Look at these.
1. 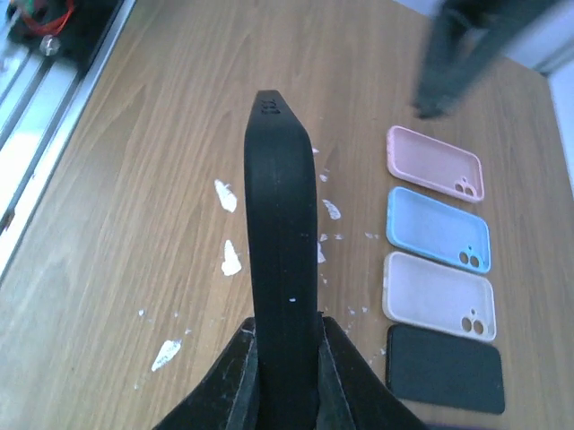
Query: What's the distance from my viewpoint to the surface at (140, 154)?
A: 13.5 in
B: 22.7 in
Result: A
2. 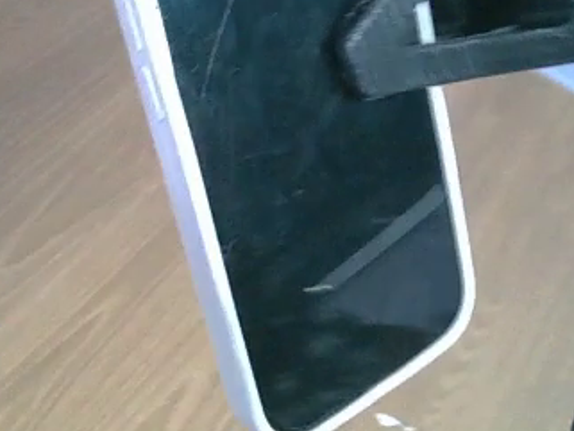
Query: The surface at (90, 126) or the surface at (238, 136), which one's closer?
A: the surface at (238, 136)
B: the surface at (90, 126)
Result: A
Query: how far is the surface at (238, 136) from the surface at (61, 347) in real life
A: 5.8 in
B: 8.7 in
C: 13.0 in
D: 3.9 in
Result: C
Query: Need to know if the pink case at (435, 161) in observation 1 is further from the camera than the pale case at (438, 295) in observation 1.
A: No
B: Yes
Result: B
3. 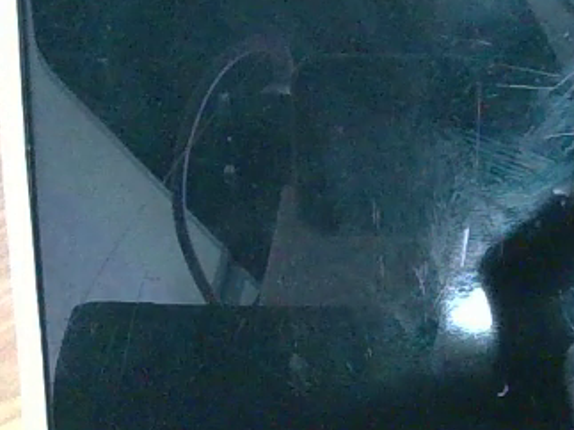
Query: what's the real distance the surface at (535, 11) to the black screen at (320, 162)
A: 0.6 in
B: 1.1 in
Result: B
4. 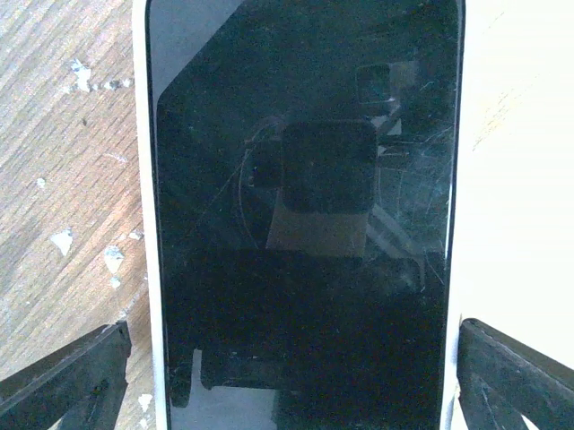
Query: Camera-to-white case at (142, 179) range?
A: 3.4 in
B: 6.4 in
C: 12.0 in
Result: A
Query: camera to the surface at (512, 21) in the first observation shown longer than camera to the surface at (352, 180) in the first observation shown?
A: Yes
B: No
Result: B
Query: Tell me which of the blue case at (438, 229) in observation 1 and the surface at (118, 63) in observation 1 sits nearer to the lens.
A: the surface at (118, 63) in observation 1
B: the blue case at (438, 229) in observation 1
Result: A
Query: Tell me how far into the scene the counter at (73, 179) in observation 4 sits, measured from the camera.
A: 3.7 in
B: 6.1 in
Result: A
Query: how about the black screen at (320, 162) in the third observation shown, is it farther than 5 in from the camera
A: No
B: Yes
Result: A
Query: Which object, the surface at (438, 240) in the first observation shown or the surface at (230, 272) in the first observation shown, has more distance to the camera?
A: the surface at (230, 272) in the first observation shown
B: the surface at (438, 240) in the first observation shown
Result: B
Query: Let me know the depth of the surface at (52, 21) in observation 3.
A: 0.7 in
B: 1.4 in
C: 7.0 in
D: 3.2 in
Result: D
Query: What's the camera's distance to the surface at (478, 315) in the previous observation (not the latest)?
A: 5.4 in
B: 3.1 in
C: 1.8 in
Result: B
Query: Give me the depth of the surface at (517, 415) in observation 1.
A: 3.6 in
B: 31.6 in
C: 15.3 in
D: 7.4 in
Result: C
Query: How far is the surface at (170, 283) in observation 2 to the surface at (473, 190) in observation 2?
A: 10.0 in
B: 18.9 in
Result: A
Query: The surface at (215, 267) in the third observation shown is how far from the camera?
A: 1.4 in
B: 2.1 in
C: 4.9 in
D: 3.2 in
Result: D
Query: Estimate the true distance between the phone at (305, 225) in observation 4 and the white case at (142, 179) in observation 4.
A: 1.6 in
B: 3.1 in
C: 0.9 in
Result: A
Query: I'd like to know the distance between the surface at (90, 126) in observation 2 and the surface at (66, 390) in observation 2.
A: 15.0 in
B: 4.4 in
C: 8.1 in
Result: C
